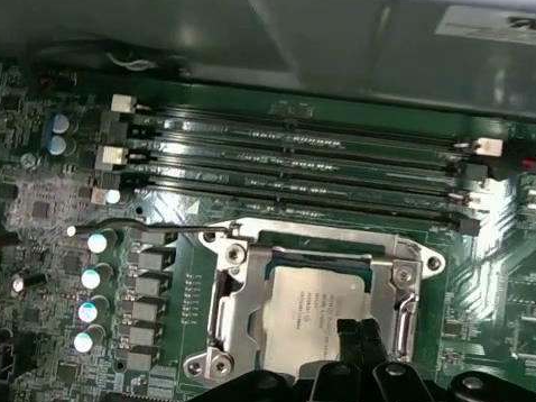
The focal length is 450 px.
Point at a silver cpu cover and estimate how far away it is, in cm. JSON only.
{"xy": [279, 297], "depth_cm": 17.5}
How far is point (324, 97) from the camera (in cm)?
18.5
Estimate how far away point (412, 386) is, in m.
0.100
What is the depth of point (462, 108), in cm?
17.9
